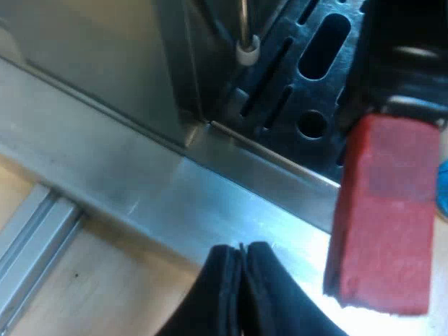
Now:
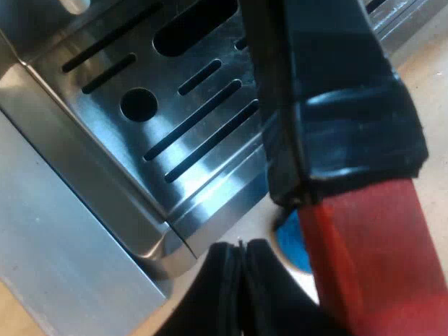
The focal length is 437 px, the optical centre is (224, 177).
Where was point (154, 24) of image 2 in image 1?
[294, 57]
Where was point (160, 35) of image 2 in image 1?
[302, 65]
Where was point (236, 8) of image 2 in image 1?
[348, 25]
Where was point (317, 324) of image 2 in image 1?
on the gripper
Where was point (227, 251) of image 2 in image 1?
on the gripper
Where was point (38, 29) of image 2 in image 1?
[214, 88]
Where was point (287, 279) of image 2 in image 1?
on the gripper
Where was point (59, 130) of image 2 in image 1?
[258, 164]
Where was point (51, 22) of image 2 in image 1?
[221, 80]
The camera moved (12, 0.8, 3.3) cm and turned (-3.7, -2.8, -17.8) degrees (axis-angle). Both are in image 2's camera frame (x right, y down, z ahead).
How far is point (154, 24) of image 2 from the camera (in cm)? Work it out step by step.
Same point in image 1: (294, 57)
Lens distortion: small
Without the rotation = (294, 57) rotated by (3.7, 2.8, 17.8) degrees = (356, 57)
Disparity in x = 356 - 154 = 202 px
Pixels from centre = 356 - 224 = 132 px
Depth = (focal length × move right - pixels from centre × move ahead) / disparity = (437 × 12 - 132 × 3.3) / 202 = (5244 - 435.6) / 202 = 4808.4 / 202 = 23.8 cm
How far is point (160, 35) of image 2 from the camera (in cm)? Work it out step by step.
Same point in image 1: (302, 65)
Lens distortion: small
Without the rotation = (302, 65) rotated by (3.7, 2.8, 17.8) degrees = (361, 67)
Disparity in x = 361 - 160 = 201 px
Pixels from centre = 361 - 224 = 137 px
Depth = (focal length × move right - pixels from centre × move ahead) / disparity = (437 × 12 - 137 × 3.3) / 201 = (5244 - 452.1) / 201 = 4791.9 / 201 = 23.8 cm
